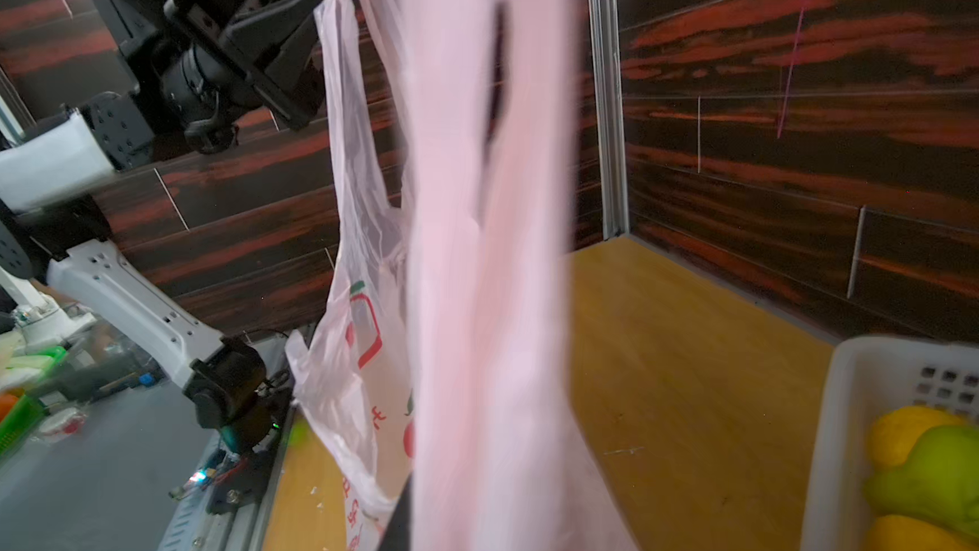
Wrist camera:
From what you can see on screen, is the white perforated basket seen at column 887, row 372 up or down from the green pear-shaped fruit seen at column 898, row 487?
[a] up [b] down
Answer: [a] up
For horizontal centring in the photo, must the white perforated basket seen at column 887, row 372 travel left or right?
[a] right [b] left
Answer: [b] left
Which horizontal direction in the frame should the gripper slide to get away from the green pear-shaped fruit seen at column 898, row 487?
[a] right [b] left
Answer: [b] left
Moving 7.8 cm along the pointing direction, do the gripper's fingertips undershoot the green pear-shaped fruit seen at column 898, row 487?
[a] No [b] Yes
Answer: [b] Yes
